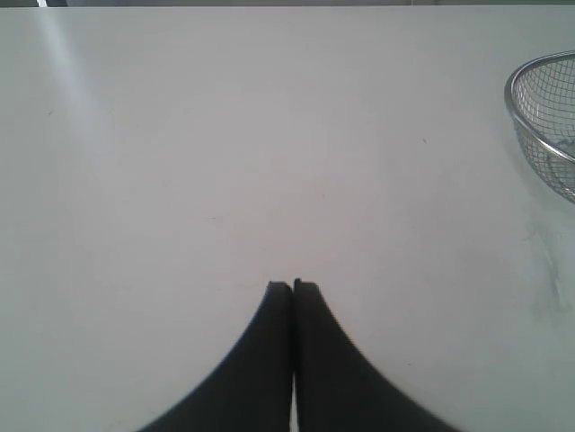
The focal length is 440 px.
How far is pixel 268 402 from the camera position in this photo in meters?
0.066

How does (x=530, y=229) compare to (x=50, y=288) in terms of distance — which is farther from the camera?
(x=530, y=229)

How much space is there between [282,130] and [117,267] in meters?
0.198

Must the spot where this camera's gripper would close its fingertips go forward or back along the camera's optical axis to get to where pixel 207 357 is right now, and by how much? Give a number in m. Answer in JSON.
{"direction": "forward", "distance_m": 0.120}

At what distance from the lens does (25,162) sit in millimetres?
374

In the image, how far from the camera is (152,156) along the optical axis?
0.382m

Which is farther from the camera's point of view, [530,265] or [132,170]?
[132,170]

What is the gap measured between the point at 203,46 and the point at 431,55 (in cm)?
28.5

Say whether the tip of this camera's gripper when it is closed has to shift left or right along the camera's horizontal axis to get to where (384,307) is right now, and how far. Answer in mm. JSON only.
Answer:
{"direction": "right", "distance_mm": 57}

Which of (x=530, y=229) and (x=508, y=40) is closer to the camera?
(x=530, y=229)

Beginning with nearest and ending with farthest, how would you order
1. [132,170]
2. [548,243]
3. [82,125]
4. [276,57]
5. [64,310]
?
1. [64,310]
2. [548,243]
3. [132,170]
4. [82,125]
5. [276,57]

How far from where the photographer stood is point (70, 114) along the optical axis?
0.435 metres

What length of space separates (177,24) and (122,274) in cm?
45.1

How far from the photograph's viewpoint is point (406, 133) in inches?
16.10

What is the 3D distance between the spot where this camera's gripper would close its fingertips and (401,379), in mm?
140

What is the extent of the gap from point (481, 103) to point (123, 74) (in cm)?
38.7

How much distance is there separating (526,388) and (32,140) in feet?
1.360

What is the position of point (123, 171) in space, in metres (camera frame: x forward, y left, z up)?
(0.366, 0.134, 0.020)

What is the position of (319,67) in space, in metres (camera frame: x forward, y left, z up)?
(0.520, -0.039, 0.151)

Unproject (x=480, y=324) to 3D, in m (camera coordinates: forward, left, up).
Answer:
(0.255, -0.111, -0.073)

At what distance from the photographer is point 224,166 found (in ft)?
1.217

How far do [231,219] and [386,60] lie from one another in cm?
32.1

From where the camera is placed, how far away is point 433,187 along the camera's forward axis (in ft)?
1.143

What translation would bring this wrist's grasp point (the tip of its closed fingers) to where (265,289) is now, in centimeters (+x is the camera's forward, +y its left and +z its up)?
(15.4, 1.4, -2.6)

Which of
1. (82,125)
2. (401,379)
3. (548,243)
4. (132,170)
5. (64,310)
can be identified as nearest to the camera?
(401,379)

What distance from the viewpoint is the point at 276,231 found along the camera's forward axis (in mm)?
312

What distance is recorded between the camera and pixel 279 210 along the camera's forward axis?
329mm
